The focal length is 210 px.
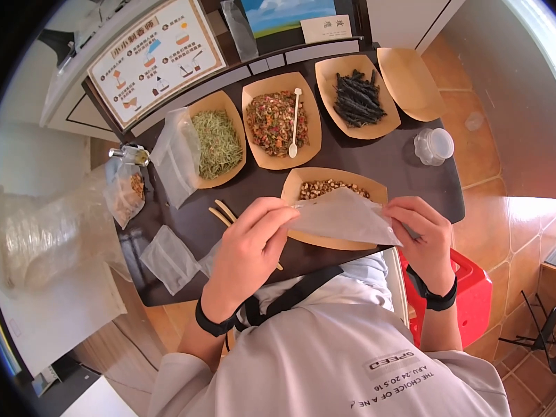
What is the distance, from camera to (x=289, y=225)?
243mm

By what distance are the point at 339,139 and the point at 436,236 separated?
0.861 feet

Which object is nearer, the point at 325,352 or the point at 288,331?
the point at 325,352

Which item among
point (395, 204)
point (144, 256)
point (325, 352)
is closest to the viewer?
point (325, 352)

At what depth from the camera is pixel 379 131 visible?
0.319m

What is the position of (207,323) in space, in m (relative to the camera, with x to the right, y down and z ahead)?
(-0.099, 0.150, 0.244)

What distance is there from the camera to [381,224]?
8.46 inches

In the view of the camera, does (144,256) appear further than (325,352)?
Yes

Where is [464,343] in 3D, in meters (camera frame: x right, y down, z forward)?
(0.644, 0.466, 0.414)

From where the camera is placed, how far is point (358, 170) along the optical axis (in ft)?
14.761

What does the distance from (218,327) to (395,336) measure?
227 millimetres

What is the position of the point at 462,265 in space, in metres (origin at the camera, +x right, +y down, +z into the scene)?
(0.651, 0.192, 0.529)

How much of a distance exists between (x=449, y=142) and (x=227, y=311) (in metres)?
0.433

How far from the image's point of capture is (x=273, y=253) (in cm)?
24.0

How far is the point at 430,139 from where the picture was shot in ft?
0.898

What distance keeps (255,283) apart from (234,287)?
2.7 centimetres

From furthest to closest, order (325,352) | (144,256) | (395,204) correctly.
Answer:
(144,256) → (395,204) → (325,352)

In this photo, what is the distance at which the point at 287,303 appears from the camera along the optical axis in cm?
35.1

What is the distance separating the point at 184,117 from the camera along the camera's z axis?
336 millimetres

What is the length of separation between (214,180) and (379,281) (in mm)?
398

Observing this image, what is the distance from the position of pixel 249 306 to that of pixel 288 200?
21.9 centimetres

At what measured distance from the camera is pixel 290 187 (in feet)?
1.126
